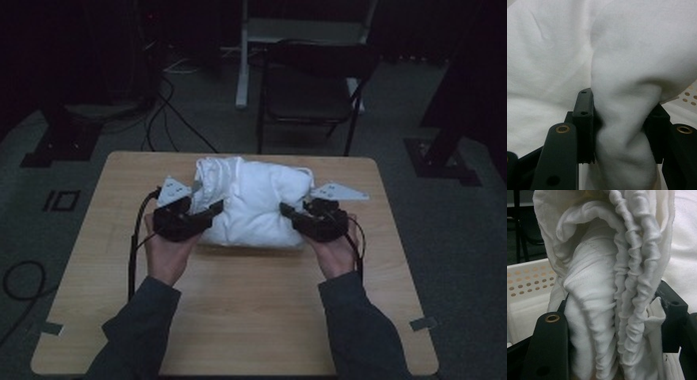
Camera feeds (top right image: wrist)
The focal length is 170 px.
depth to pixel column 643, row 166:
8.0 centimeters.
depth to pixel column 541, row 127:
10.4 centimeters.
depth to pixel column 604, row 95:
7.7 centimeters.
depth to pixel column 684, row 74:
6.4 centimeters.
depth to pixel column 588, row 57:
10.0 centimeters.
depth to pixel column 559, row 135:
6.7 centimeters.
